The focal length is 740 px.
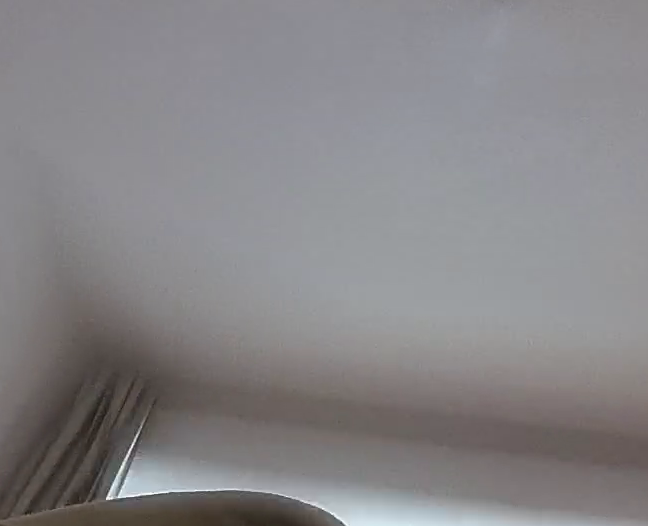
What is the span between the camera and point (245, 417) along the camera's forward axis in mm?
2167

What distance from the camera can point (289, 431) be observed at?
2101mm

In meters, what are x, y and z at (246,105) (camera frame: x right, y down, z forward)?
(-0.166, -0.341, 1.589)

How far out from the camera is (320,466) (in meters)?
1.988

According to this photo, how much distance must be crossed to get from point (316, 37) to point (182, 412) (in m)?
1.249

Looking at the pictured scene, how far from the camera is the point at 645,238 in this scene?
1493 mm

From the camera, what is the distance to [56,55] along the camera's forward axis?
5.353ft

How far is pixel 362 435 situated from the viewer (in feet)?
6.692

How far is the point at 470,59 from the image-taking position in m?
1.388

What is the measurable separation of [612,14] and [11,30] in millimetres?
1297

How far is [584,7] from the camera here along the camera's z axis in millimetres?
1255

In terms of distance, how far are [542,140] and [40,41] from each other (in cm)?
113.1

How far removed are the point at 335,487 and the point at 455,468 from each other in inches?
12.70

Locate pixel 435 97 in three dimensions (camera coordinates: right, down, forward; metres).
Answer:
(0.215, -0.332, 1.459)

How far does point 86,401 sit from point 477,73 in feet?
4.956

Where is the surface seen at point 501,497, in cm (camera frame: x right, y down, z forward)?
(45.4, 59.1, 181.9)

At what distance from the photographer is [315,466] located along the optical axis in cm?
199.2
